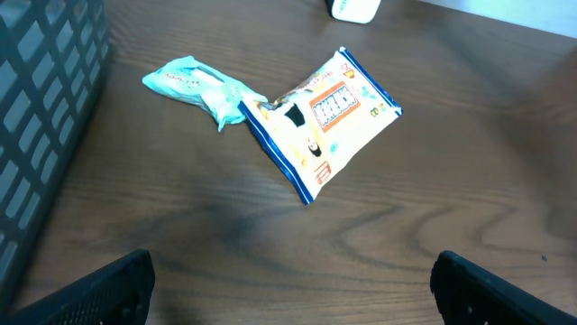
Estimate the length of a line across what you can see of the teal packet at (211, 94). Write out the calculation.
Actual size ~ 11.1 cm
Opposite edges: (164, 66), (245, 115)
Apparent size = sqrt((245 - 164)**2 + (115 - 66)**2) = 95 px
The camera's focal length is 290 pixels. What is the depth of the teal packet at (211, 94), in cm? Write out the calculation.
Distance = focal length * actual size / apparent size = 290 * 11.1 / 95 = 33.9 cm
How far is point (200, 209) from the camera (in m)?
0.289
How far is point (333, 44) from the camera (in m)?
0.488
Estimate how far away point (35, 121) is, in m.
0.193
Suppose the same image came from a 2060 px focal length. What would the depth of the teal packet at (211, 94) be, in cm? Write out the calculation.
Distance = focal length * actual size / apparent size = 2060 * 11.1 / 95 = 240.7 cm
